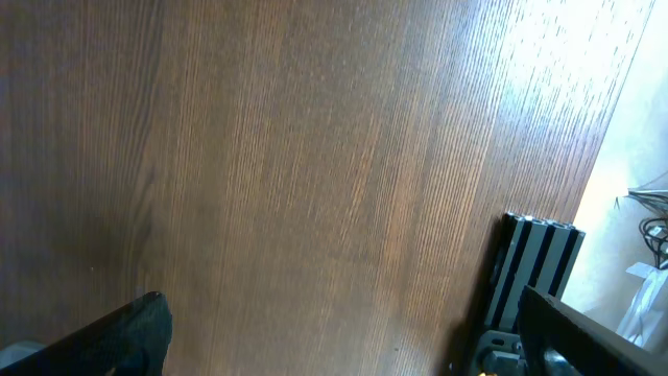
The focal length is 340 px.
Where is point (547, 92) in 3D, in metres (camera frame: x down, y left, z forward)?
(-0.078, -0.180, 0.279)

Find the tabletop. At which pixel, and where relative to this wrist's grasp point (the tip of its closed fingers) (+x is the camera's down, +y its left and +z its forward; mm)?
[312,157], offset (-61, 16, 206)

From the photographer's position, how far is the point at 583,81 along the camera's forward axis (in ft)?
0.905

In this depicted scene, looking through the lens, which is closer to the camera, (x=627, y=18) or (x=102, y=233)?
(x=627, y=18)

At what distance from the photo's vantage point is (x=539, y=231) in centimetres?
28.7

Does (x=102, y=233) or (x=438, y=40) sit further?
(x=102, y=233)

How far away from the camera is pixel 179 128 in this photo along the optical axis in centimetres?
30.0

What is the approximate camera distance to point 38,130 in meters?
0.306

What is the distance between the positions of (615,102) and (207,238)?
0.377m

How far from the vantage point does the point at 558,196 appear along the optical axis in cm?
29.8

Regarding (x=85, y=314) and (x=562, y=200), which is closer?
(x=562, y=200)

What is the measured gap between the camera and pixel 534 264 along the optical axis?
294mm

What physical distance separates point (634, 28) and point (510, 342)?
0.275 metres

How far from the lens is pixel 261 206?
0.313 metres

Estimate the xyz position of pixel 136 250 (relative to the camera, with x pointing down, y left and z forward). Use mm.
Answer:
(62, 191, 329)

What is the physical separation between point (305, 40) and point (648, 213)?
336 mm

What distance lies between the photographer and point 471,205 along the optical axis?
304 mm

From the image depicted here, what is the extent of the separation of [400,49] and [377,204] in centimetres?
13.3
